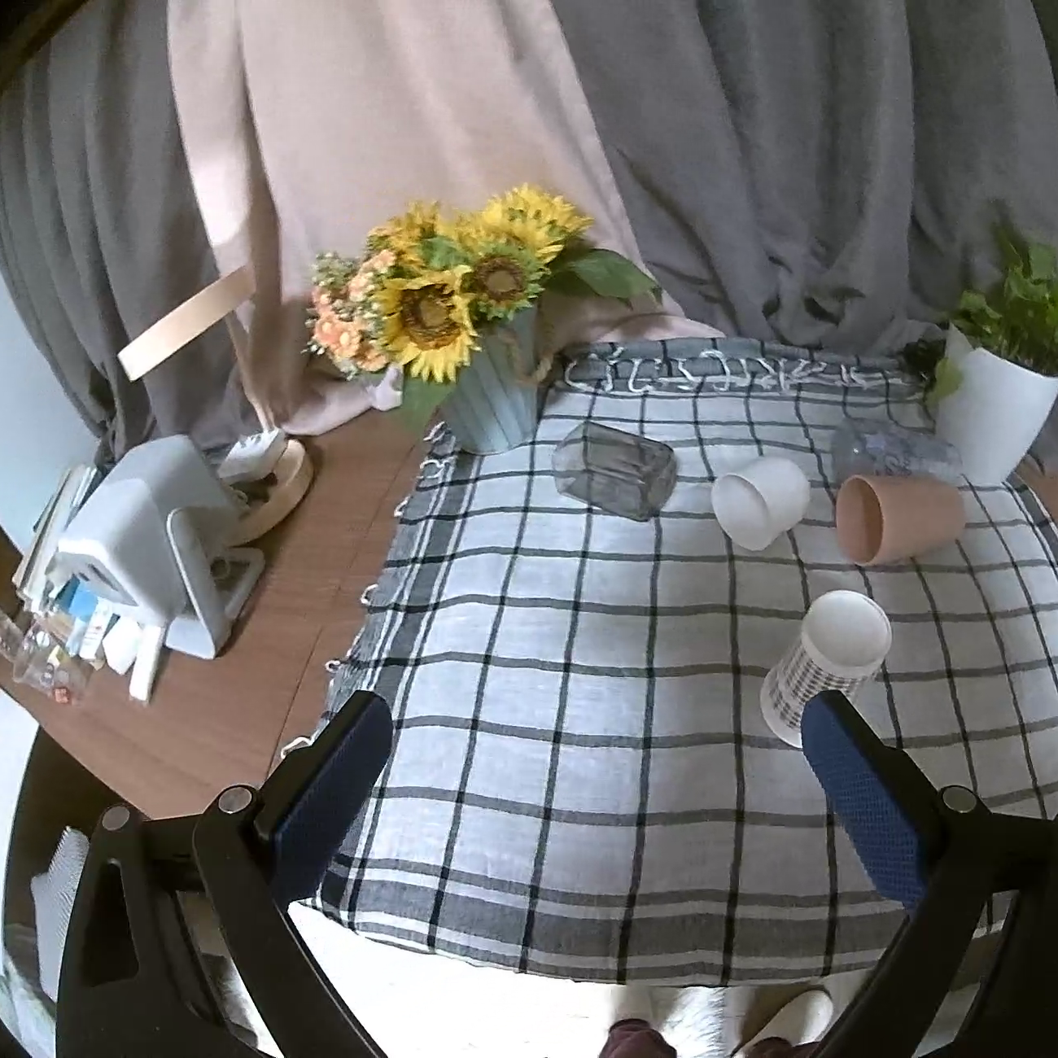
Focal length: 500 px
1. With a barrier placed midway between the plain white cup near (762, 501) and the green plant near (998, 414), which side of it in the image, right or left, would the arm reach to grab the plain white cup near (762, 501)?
left
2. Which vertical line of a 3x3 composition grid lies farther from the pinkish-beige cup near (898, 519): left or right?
left
